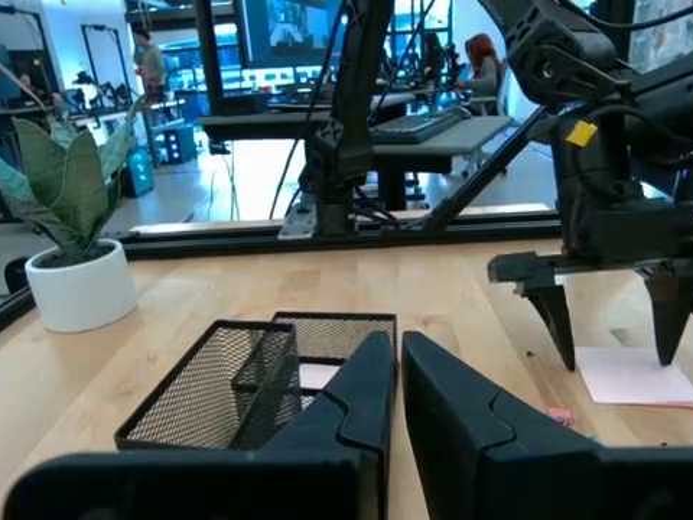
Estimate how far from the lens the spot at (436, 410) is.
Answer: Roughly 7.7 centimetres.
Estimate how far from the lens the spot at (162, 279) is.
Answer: Roughly 61.3 centimetres.
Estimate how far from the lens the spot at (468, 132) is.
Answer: Roughly 119.3 centimetres.
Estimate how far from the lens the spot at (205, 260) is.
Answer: Roughly 66.4 centimetres.
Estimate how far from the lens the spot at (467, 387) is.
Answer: Roughly 7.5 centimetres.
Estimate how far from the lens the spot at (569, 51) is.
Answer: Roughly 34.9 centimetres.
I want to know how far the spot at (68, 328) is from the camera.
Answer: Approximately 49.1 centimetres.
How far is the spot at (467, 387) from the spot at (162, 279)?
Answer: Roughly 59.8 centimetres.
